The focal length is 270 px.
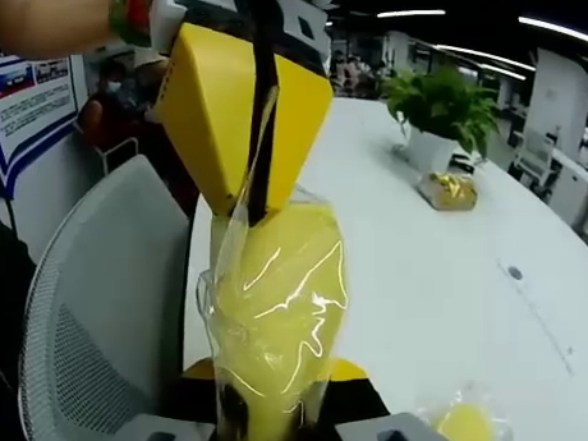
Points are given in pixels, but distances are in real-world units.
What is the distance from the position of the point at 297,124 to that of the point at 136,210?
0.373m

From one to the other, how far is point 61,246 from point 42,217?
161.6 centimetres

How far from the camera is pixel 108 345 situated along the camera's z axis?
220 mm

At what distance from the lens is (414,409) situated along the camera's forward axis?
0.742 feet

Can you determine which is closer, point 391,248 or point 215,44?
point 215,44

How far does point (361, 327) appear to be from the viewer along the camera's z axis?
32.3 cm

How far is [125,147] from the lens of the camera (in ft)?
5.048

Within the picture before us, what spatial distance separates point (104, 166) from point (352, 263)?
1.953 m

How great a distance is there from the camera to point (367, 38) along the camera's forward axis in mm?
4513

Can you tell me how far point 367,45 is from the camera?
458.1cm

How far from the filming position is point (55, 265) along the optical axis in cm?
19.3

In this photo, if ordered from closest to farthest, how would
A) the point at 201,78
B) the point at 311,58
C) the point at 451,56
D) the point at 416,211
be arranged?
the point at 201,78 < the point at 311,58 < the point at 416,211 < the point at 451,56

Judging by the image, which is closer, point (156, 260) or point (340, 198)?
point (156, 260)

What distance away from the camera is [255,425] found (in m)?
0.058

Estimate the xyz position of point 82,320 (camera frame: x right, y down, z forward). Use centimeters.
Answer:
(-21.9, 10.2, 20.3)

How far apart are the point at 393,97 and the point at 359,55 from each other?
509.8 cm

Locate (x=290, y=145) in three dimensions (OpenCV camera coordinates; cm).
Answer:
(-0.1, -1.8, 6.2)

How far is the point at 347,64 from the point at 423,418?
18.343 feet

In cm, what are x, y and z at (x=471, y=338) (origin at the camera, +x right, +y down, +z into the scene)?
(25.9, 16.3, 30.1)

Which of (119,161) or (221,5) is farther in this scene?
(119,161)

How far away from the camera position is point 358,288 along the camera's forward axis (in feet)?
1.247

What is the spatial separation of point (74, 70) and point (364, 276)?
8.277 ft

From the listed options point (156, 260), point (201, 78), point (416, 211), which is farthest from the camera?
point (416, 211)
